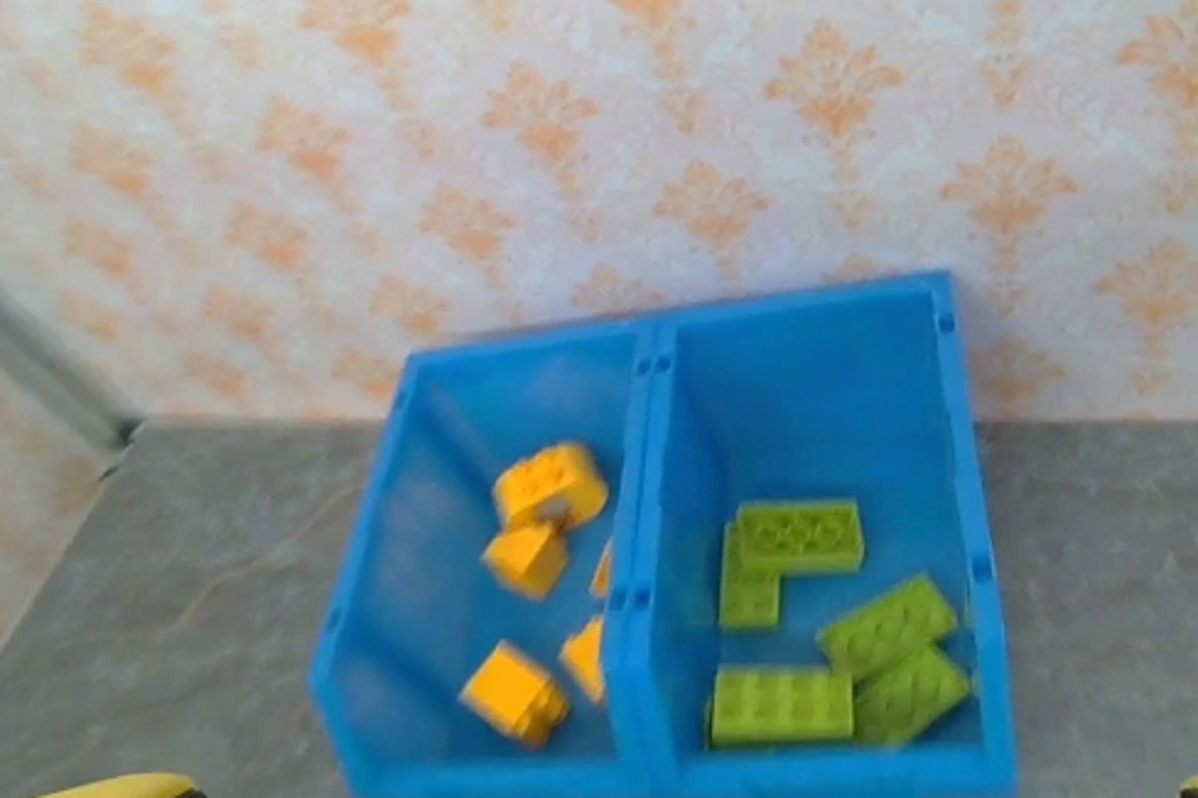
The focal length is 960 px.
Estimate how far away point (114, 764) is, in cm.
57.8
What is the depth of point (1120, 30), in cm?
36.9
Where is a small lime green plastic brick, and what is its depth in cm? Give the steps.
Position in the image: (909, 615)
Edge pixels: (833, 660), (944, 597)
Size in pixels = sqrt((944 - 833)^2 + (660 - 597)^2) = 128 px
Physical size: about 6.5 cm
Depth = focal length * physical size / size in pixels = 960 * 6.5 / 128 = 48.8 cm
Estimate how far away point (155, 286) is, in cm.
65.1
